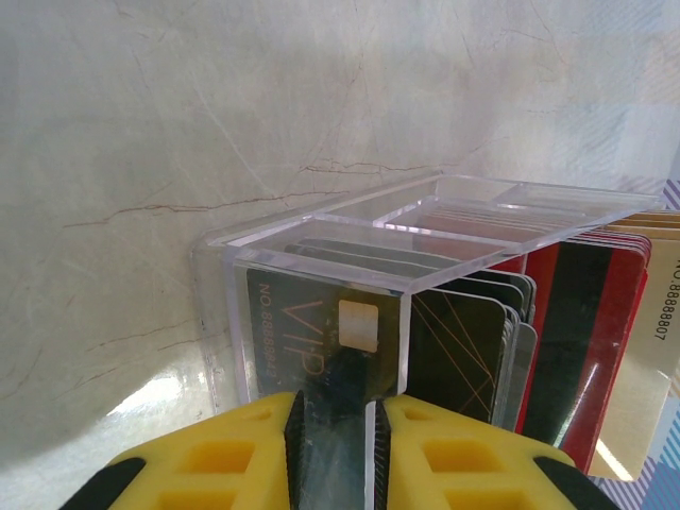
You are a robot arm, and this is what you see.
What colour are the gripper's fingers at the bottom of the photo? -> The gripper's fingers are yellow with black parts.
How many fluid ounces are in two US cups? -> 16 fluid ounces
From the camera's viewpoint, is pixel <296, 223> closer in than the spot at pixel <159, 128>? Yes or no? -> no
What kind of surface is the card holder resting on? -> A pale, cracked and scratched surface
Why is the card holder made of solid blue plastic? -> The card holder isn't blue; it is clear and see-through.
